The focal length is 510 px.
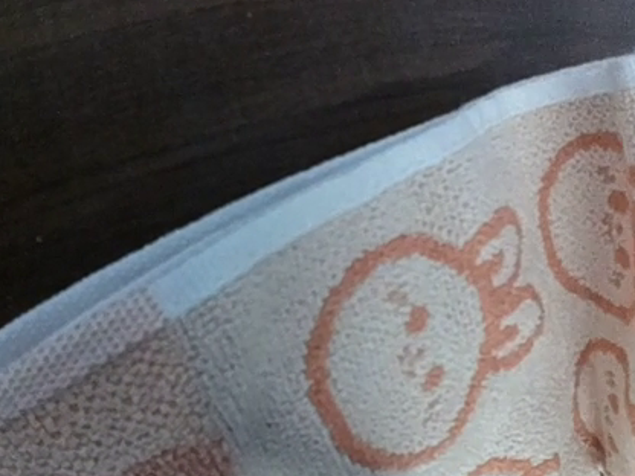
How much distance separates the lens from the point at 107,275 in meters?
0.073

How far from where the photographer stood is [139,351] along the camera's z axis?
0.237 feet

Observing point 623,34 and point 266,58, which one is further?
point 623,34

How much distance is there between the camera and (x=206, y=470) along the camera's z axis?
0.079 metres

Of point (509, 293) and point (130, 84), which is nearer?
point (130, 84)

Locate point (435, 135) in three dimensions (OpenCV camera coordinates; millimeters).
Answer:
(23, -21, 99)

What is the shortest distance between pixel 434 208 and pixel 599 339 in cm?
6.0

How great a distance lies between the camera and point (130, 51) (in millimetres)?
83

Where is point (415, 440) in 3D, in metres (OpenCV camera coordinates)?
(0.021, 0.042, 0.101)

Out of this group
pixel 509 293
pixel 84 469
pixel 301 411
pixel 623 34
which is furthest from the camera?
pixel 623 34

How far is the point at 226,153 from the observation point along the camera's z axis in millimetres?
93

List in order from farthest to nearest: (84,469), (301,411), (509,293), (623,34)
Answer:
(623,34) > (509,293) > (301,411) > (84,469)

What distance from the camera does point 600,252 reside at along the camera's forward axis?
0.354ft

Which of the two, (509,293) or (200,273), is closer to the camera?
(200,273)

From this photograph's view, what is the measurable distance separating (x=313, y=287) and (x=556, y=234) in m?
0.062

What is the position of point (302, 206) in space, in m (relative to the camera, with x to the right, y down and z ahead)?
(-0.002, -0.005, 0.087)

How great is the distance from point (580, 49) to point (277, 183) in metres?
0.121

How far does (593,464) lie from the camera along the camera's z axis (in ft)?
0.425

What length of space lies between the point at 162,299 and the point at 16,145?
36 mm

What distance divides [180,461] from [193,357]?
0.018 m

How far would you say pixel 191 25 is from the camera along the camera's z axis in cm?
8.8

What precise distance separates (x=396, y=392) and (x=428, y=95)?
6.7 centimetres

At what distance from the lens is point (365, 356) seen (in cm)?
9.4
